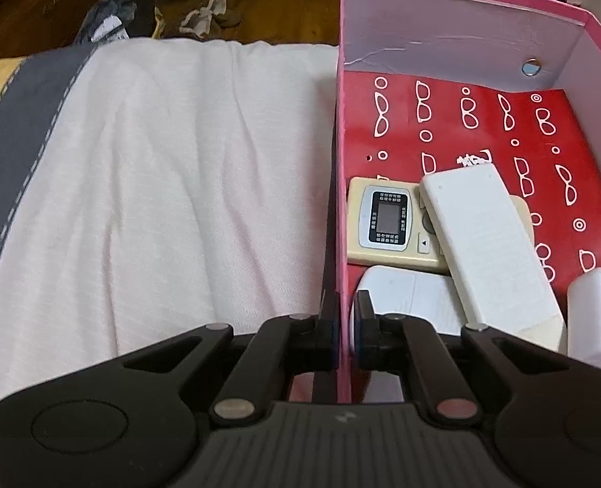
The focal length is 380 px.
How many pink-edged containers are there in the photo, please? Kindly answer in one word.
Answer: One
does the camera sit more than 30 centimetres from the flat white block @ (410, 298)
Answer: No
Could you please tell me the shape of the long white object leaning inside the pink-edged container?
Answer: A long rectangle
What's the depth to the screen @ (385, 222)? Roughly is fine.
Answer: 23 centimetres
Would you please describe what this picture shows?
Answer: A black gripper is positioned at the wall of a pink-edged container holding white and cream objects on a red patterned surface, next to a pale cloth.
